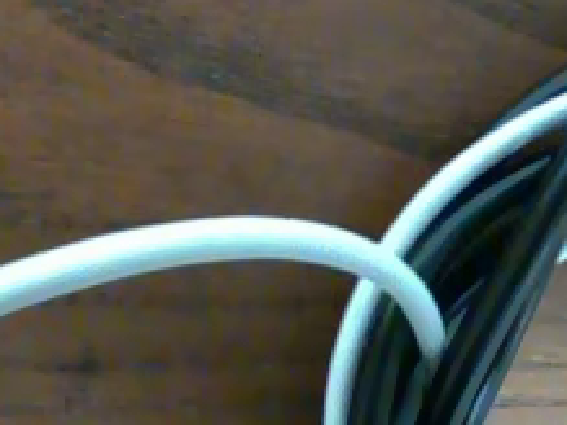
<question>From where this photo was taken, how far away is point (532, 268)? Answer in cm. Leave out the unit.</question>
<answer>8.5</answer>
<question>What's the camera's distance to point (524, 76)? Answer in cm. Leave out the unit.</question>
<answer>9.6</answer>
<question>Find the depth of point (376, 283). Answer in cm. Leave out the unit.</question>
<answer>8.7</answer>
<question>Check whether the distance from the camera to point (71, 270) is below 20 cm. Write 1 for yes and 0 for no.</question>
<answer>1</answer>
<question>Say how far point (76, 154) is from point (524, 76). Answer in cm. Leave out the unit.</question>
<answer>5.0</answer>
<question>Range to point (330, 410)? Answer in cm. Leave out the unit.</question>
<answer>9.1</answer>
